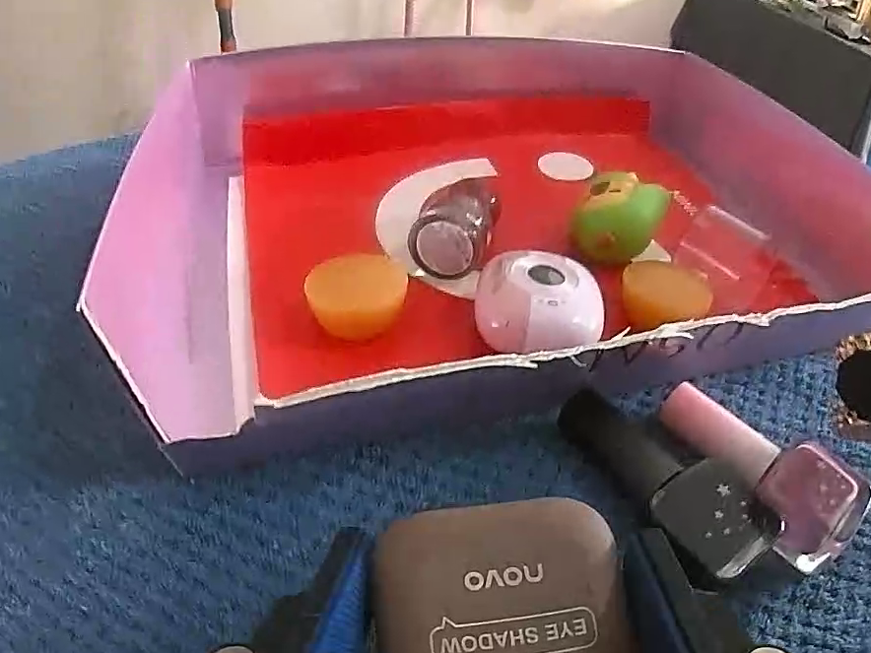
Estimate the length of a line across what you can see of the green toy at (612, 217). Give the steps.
Actual size ≈ 3.6 cm
Edges: (580, 200), (653, 239)
Size in pixels = sqrt((653 - 580)^2 + (239 - 200)^2) = 83 px
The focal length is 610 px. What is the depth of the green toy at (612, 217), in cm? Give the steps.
Distance = focal length * actual size / size in pixels = 610 * 3.6 / 83 = 26.5 cm
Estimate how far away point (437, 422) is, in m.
0.182
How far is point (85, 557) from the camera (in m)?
0.143
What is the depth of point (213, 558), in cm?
15.1
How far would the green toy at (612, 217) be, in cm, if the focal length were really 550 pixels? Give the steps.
Distance = focal length * actual size / size in pixels = 550 * 3.6 / 83 = 23.9 cm
